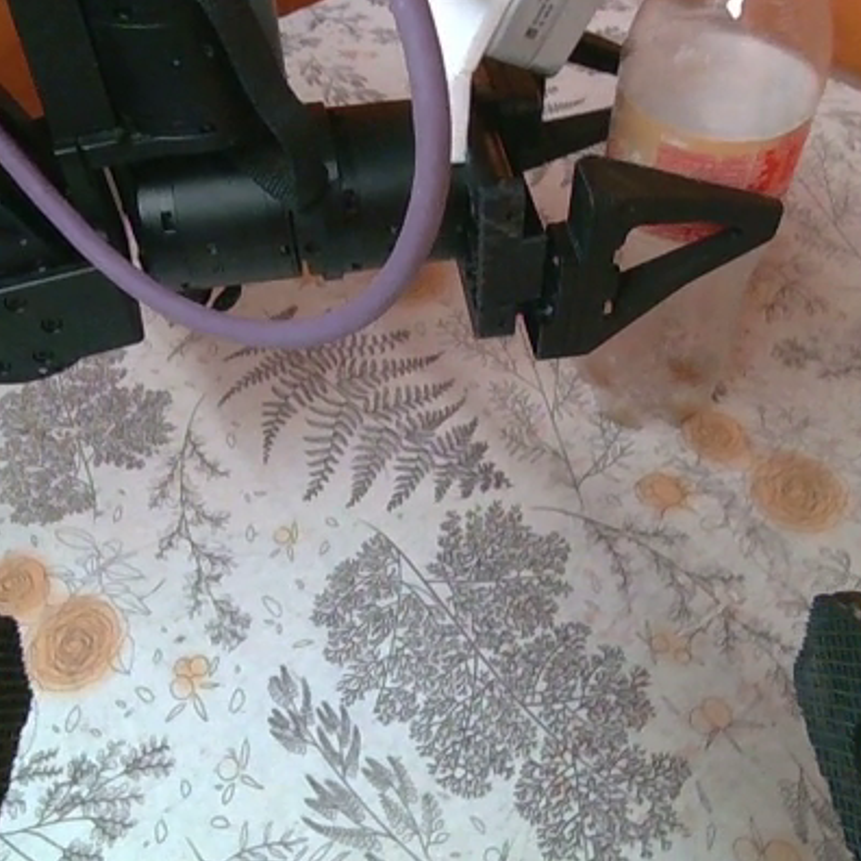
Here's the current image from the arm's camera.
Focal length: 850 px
Along the approach direction, how far is the labelled bottle at pixel (x=722, y=66) past the fingertips?
a. 37.0 cm b. 18.8 cm

b.

Find the left/right offset of the labelled bottle at pixel (x=722, y=66) relative to the tips of the gripper.
a. left: 9.3 cm b. right: 9.3 cm

b.

